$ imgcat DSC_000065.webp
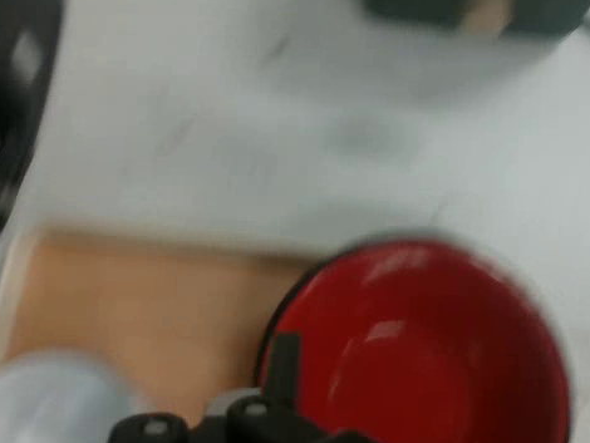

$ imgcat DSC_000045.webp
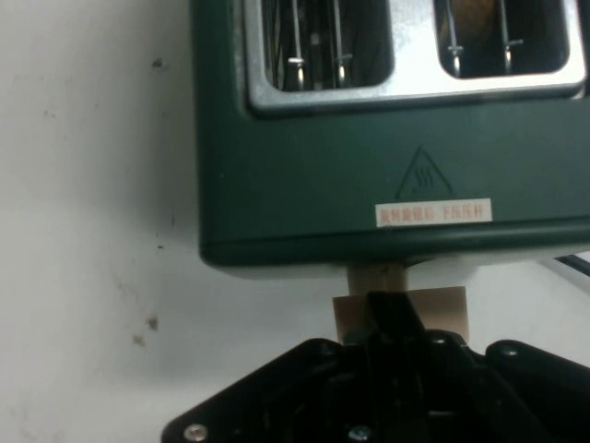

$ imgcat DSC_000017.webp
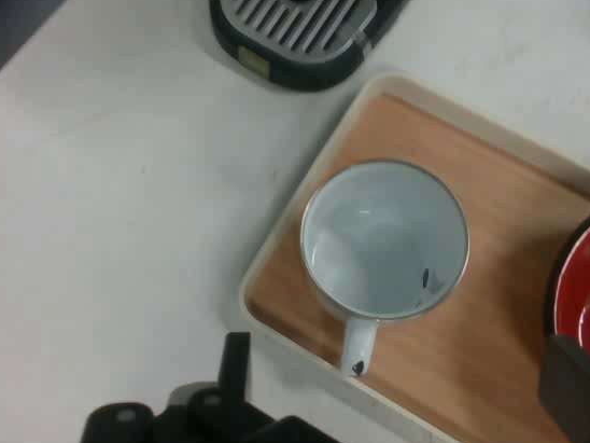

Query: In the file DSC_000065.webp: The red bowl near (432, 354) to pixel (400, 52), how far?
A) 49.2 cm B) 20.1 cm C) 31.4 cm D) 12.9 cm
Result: B)
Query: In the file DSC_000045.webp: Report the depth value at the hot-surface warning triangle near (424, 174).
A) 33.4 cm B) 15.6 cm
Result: B)
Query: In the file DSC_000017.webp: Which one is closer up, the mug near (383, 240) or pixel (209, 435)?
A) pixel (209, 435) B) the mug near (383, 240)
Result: A)
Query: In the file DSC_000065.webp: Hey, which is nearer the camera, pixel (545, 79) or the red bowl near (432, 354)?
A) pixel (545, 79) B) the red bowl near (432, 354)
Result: B)
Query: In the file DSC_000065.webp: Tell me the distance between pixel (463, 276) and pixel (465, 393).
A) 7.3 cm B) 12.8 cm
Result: A)
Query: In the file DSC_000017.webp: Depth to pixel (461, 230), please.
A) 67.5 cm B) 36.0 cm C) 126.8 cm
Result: B)
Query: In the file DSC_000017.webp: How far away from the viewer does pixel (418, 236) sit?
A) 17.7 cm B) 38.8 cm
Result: B)
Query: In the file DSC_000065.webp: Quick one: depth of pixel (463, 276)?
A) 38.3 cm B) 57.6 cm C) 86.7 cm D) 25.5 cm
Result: A)
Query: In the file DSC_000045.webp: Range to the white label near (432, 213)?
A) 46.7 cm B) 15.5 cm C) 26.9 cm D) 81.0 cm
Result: B)
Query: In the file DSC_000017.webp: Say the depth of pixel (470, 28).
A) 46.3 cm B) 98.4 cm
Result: A)
